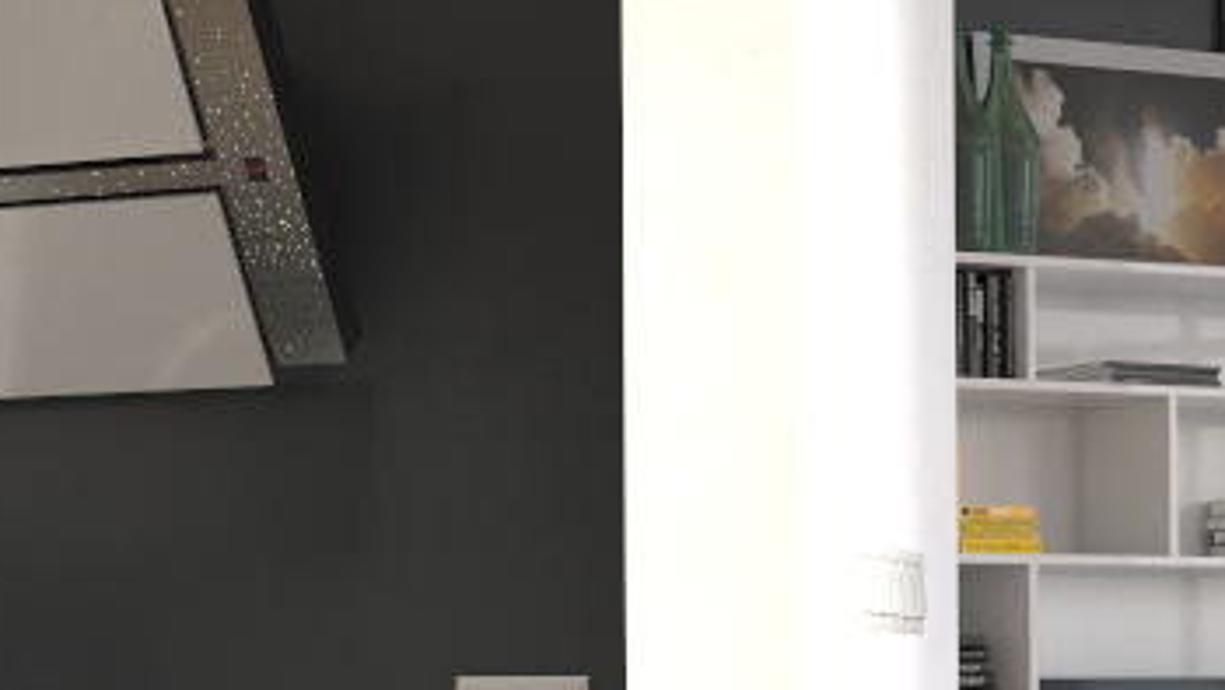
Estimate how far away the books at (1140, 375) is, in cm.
651.1
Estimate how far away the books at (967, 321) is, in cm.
634.0
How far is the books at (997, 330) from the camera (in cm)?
636.1
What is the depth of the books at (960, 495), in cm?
633.0
